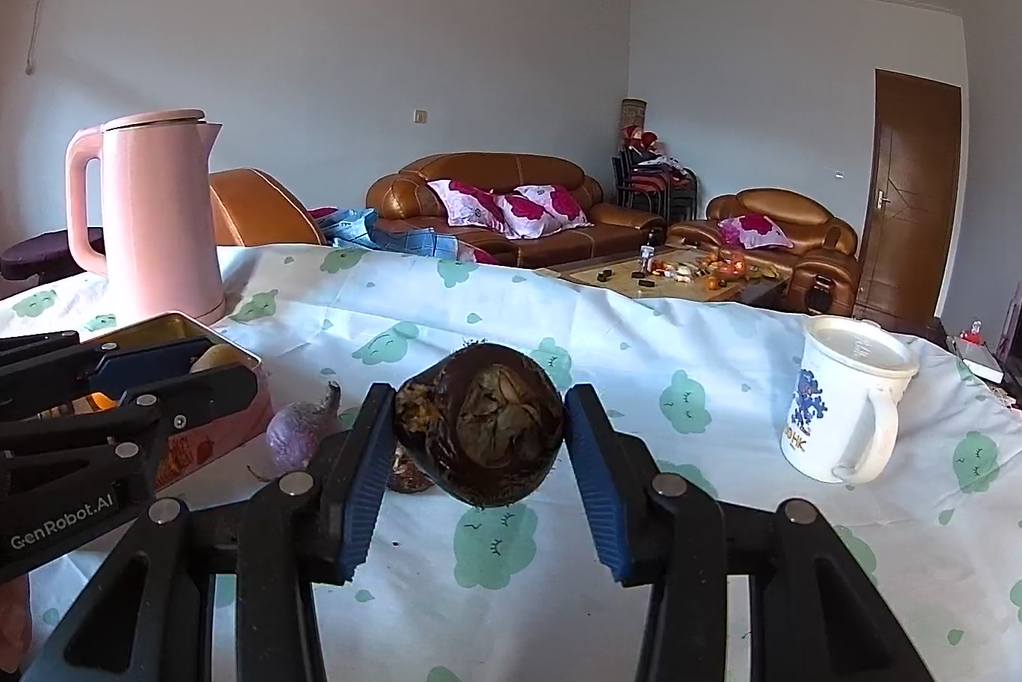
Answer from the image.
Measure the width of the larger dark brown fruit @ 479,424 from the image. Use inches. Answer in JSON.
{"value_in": 1.6}
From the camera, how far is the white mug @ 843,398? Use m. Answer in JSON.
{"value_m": 0.213}
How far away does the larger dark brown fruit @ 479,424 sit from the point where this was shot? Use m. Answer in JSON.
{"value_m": 0.104}
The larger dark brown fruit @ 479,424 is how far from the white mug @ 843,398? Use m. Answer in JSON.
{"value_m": 0.257}
